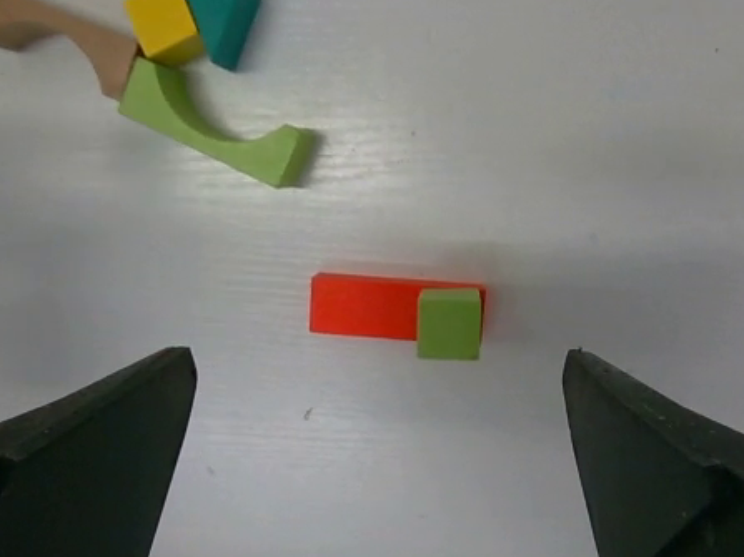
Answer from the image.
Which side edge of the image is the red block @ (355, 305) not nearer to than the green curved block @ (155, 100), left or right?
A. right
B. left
B
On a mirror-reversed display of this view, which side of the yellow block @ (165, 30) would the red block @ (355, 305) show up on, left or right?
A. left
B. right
A
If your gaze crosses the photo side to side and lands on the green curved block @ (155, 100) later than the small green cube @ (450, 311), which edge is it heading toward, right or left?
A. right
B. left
B
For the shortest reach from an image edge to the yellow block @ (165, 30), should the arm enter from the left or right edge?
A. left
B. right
A
